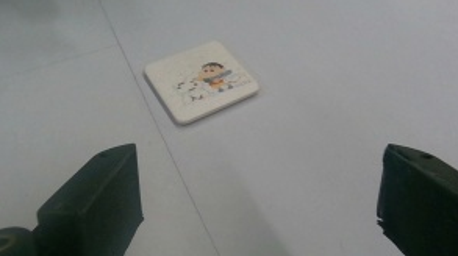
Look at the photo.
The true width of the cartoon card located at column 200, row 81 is 5.6 centimeters.
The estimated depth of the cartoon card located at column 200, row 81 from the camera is 21.2 centimeters.
